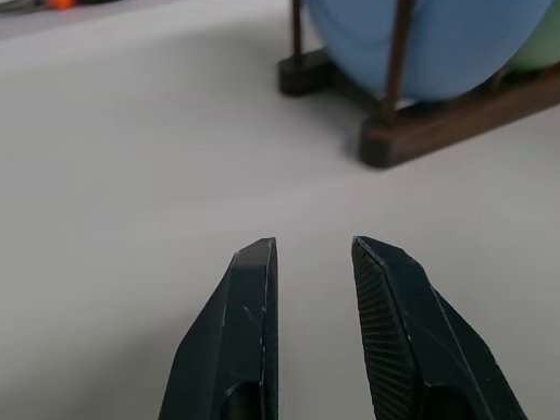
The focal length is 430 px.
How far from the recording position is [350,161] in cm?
23.6

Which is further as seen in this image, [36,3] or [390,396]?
[36,3]

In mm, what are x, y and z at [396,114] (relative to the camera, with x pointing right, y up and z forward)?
(59, 48, 217)

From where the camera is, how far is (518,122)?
0.260 m

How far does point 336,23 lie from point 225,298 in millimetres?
207

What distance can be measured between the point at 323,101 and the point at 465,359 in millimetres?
240

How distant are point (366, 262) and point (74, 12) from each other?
0.484 metres

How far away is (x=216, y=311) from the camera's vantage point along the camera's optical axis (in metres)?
0.070

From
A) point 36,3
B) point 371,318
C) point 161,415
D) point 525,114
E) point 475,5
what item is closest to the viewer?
point 161,415

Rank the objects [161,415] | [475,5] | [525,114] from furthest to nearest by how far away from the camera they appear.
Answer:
[525,114] > [475,5] > [161,415]

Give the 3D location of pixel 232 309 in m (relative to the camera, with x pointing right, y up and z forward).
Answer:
(-0.008, -0.016, 0.069)

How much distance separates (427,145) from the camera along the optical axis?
8.98 inches

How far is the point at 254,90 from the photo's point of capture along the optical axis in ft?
0.974

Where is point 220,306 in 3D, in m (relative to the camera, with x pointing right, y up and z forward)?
(-0.010, -0.016, 0.071)

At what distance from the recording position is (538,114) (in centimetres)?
26.5

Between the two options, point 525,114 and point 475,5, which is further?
point 525,114

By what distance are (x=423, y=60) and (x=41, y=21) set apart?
0.411m

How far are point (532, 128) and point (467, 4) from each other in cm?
12.0

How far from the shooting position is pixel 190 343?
0.066 m

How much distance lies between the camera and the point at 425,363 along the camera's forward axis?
2.40 inches

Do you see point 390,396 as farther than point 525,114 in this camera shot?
No

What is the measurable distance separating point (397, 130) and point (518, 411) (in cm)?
17.7

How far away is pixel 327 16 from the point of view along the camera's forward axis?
9.53 inches
